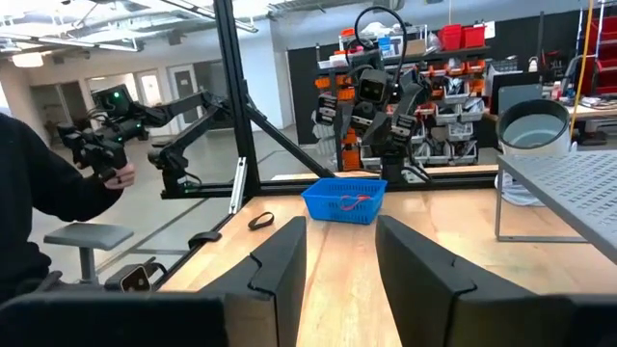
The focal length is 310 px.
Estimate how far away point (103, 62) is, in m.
4.460
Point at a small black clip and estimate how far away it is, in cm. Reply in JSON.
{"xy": [254, 226], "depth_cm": 63.6}
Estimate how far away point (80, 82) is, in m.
4.471
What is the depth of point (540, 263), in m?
0.423
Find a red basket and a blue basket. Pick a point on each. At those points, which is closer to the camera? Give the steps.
Red basket: at (450, 34), depth ≈ 205.5 cm
Blue basket: at (331, 210), depth ≈ 61.5 cm
Comparison: 61.5 < 205.5
Answer: blue basket
